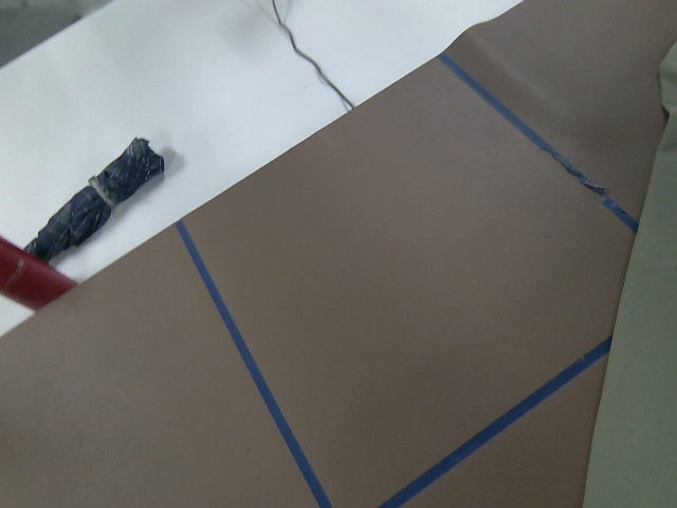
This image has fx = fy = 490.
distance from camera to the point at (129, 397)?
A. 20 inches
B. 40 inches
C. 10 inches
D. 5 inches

A.

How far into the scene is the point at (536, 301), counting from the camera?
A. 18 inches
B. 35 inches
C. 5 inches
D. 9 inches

A.

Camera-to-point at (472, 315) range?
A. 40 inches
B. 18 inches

B.

